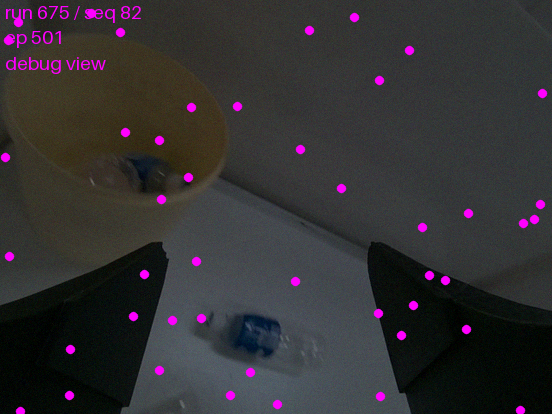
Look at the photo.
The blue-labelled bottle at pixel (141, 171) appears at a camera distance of 45.6 cm.
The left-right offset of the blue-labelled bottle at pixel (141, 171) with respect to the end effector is 17.9 cm left.
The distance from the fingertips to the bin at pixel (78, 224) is 33.8 cm.
